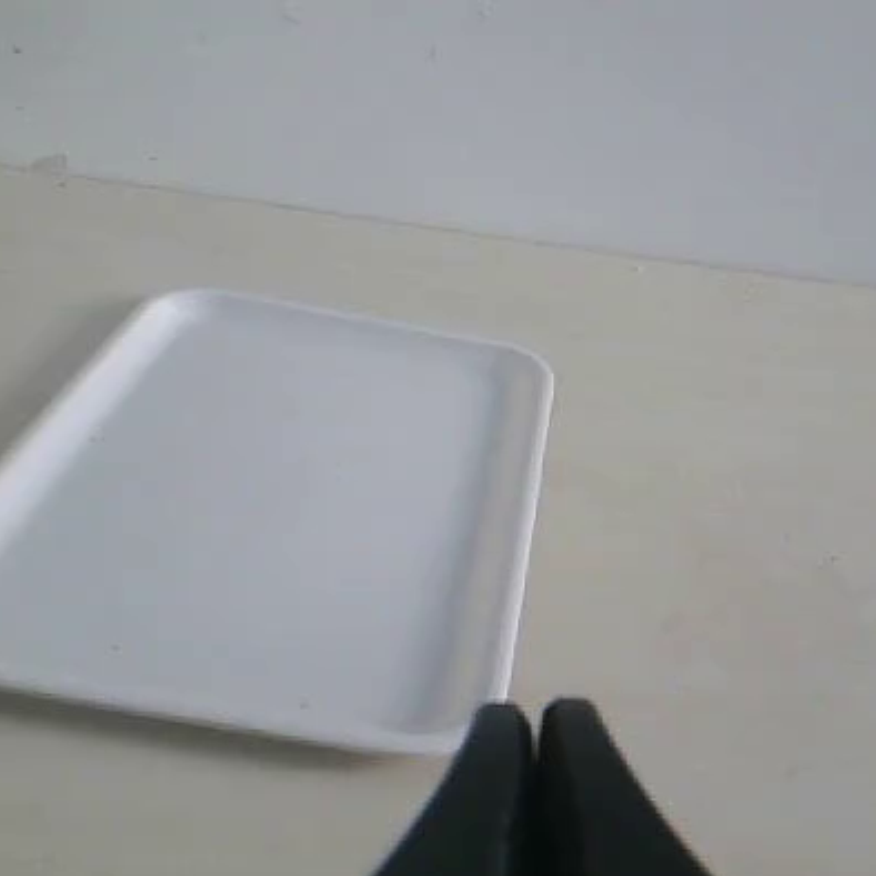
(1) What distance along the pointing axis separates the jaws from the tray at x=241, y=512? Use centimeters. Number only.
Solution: 28.5
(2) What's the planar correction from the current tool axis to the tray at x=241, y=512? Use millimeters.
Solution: left: 111, down: 83
